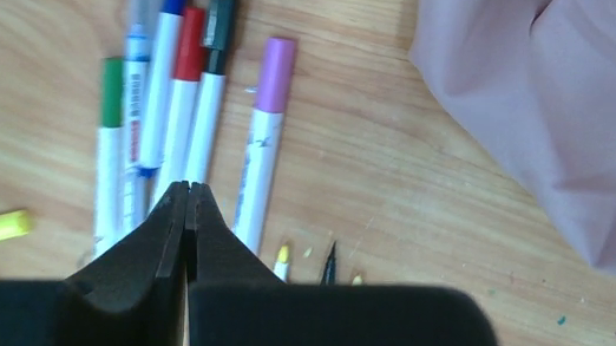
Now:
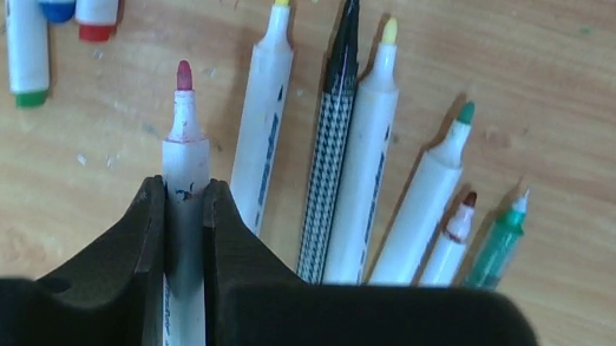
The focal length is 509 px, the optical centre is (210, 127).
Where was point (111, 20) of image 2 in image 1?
hidden
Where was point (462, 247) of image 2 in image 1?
out of view
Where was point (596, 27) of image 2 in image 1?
[499, 290]
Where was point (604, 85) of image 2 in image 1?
[509, 329]
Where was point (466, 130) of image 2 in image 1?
out of view
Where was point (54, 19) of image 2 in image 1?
hidden
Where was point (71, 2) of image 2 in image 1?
hidden
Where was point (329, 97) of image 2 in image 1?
hidden
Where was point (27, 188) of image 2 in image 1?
out of view
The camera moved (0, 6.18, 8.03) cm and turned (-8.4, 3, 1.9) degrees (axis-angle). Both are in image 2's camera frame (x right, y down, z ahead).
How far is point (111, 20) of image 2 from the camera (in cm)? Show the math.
Match in image 1: hidden, so can't triangulate
Estimated depth ≈ 16.2 cm
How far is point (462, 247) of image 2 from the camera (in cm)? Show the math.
Match in image 1: out of view, so can't triangulate
Estimated depth ≈ 16.6 cm
